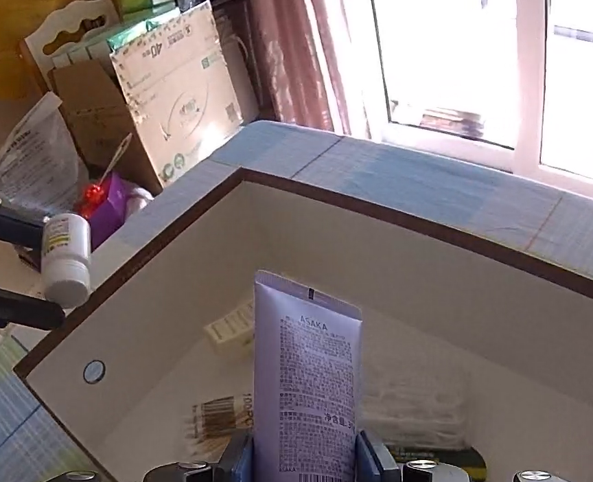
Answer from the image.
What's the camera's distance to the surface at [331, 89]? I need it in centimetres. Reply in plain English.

About 163cm.

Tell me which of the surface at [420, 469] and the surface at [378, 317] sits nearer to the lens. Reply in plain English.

The surface at [420, 469] is in front.

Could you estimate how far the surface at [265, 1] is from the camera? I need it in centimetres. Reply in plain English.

145cm.

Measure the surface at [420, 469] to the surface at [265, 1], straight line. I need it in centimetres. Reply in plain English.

Around 158cm.

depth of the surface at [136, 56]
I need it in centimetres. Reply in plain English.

The camera is 113cm from the surface at [136, 56].

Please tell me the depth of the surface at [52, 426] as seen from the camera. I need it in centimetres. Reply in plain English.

The depth is 41cm.

